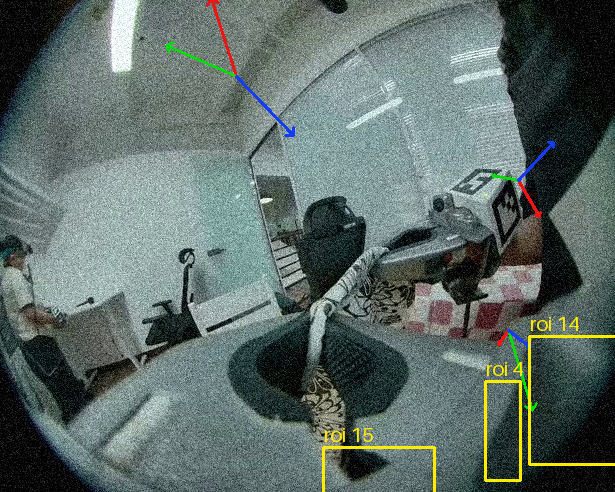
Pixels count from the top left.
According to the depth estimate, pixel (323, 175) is 1.22 metres from the camera.
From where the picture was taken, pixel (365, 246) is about 1.09 metres away.
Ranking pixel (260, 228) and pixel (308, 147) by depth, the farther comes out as pixel (260, 228).
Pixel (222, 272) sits 1.79 metres from the camera.
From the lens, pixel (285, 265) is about 2.87 metres away.
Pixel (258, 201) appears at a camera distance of 2.21 metres.
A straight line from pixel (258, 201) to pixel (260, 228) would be 0.44 metres long.
